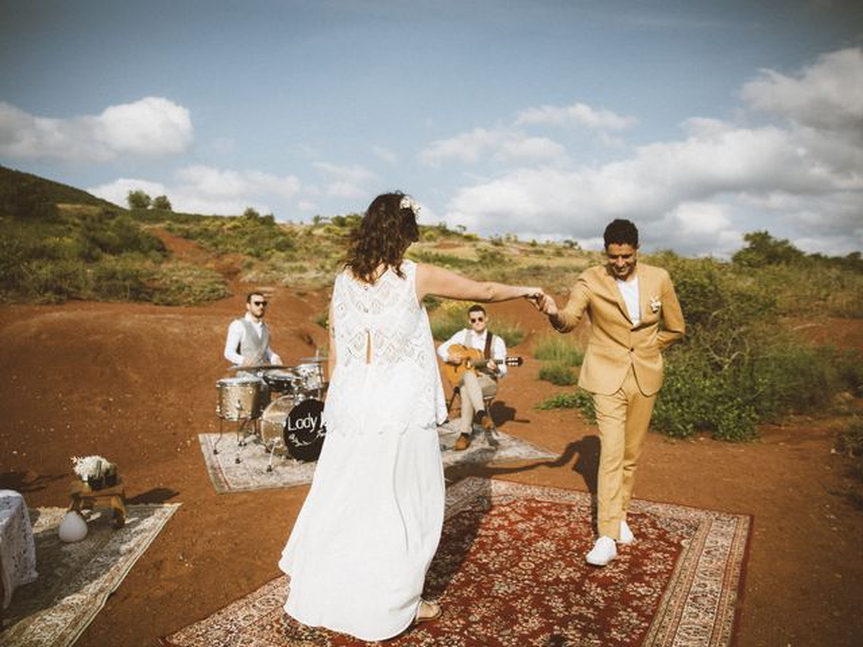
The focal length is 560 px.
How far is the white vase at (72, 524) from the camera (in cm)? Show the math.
Edges: (72, 510), (72, 543)
Physical size ≈ 27.1 cm
Size in pixels = 543 - 510 = 33 px
Depth = focal length × physical size / size in pixels = 560 × 27.1 / 33 = 459.9 cm
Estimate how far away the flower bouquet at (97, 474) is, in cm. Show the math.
Edges: (72, 470), (117, 470)
Physical size ≈ 38.7 cm
Size in pixels = 117 - 72 = 45 px
Depth = focal length × physical size / size in pixels = 560 × 38.7 / 45 = 481.6 cm
